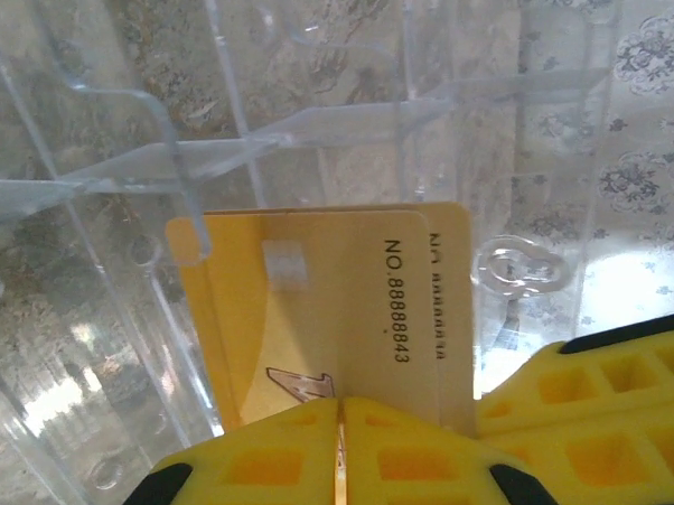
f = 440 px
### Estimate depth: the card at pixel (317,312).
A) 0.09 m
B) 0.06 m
A

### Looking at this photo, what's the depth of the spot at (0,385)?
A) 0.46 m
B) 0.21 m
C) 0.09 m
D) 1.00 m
C

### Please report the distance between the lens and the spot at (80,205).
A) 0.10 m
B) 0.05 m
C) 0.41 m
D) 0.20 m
A

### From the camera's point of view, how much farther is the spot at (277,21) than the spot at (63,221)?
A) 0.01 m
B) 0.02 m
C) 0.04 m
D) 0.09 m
C

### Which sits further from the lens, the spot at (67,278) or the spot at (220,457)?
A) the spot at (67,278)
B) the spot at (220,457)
A

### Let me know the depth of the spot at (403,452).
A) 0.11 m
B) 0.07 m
B

